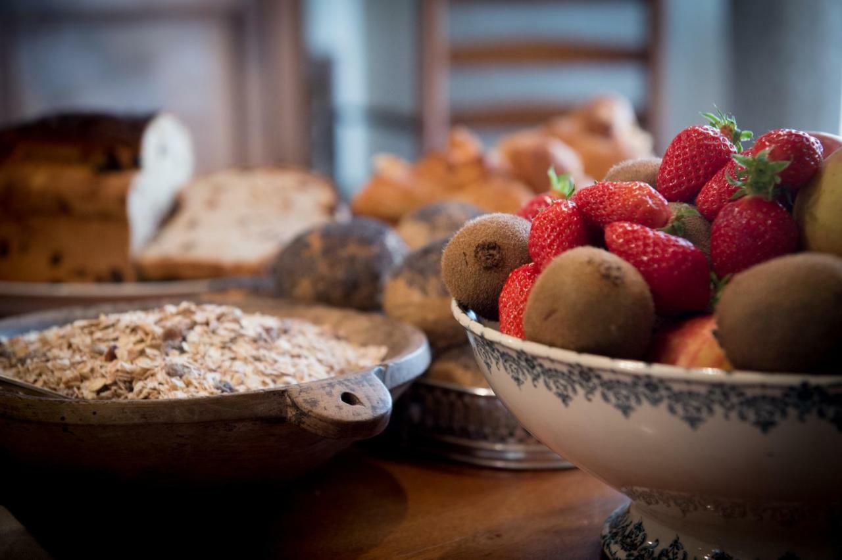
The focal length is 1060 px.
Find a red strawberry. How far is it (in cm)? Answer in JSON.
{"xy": [664, 265], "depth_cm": 41.1}
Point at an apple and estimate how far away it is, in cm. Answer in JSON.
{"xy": [689, 345], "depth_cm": 40.4}
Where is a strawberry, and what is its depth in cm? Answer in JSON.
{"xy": [752, 219], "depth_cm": 41.0}
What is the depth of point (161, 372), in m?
0.503
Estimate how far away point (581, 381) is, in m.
0.400
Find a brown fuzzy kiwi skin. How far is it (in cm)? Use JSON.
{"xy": [591, 304], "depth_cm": 39.6}
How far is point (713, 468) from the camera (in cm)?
38.9
